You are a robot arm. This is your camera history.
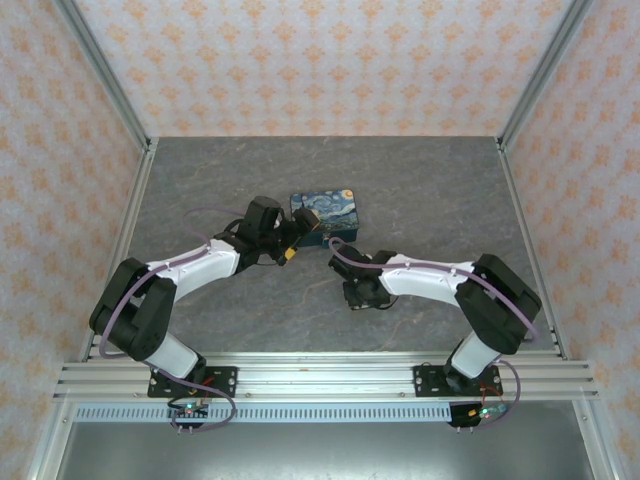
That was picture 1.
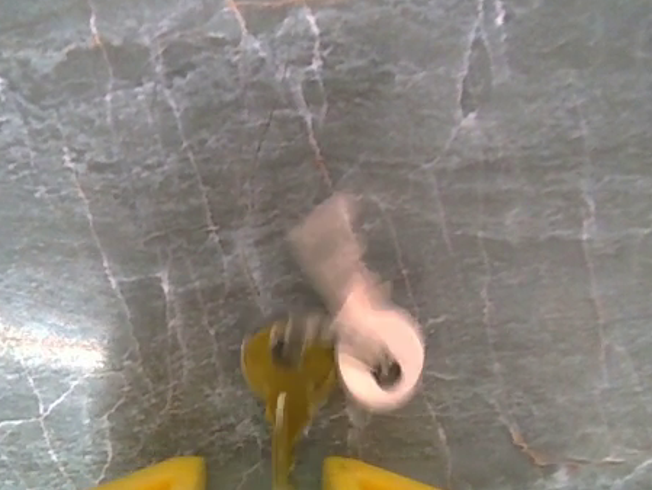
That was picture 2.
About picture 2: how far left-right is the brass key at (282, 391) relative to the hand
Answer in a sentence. To be in line with the brass key at (282, 391), the fingertips should slide 0.2 centimeters right.
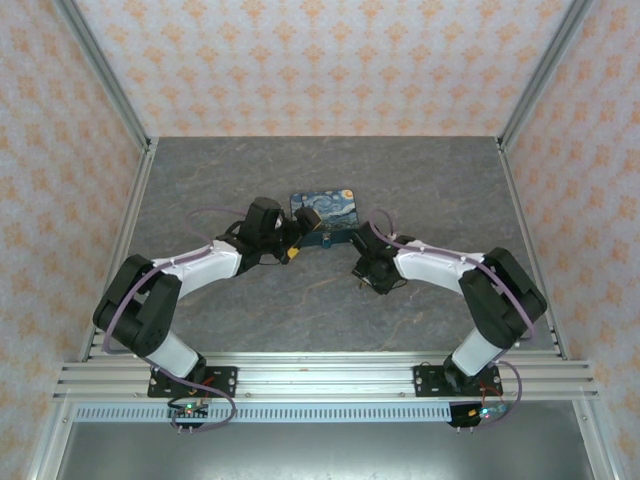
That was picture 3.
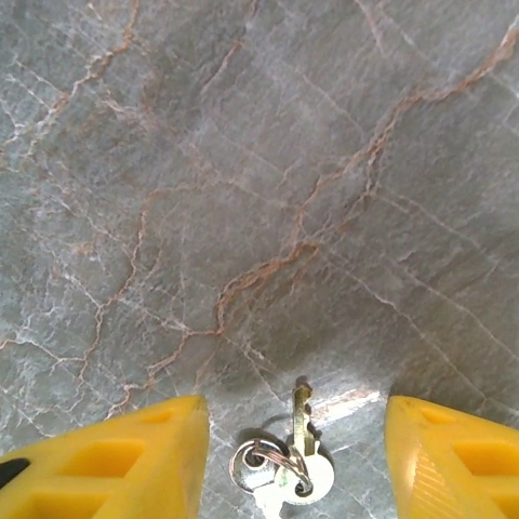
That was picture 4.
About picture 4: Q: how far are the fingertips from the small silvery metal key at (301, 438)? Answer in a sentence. The small silvery metal key at (301, 438) sits 1.0 centimeters from the gripper's fingertips.
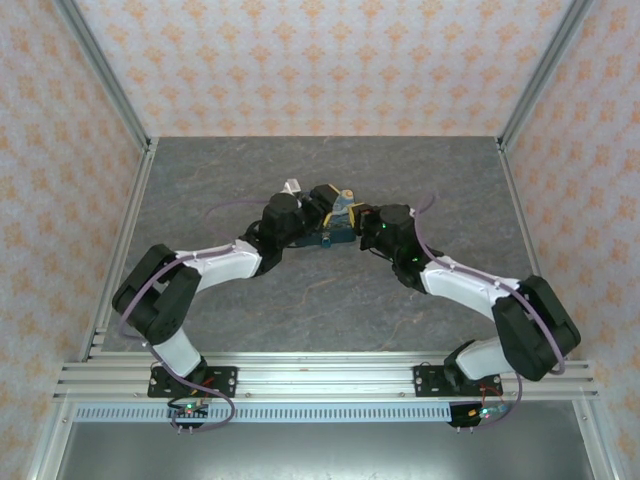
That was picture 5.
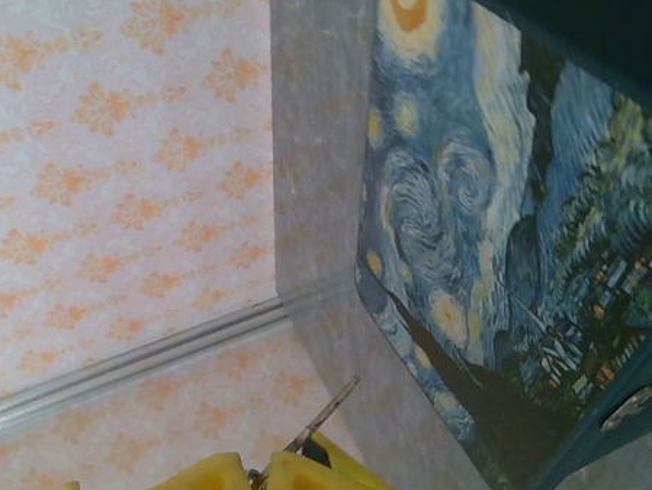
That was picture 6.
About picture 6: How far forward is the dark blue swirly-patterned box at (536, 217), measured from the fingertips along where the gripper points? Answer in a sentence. Moving straight along its axis, the tool tip reaches the level of the dark blue swirly-patterned box at (536, 217) after 7.3 centimeters.
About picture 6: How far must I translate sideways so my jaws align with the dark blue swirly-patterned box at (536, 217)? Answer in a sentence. The horizontal offset in the image from the tool tip to the dark blue swirly-patterned box at (536, 217) is 7.2 centimeters right.
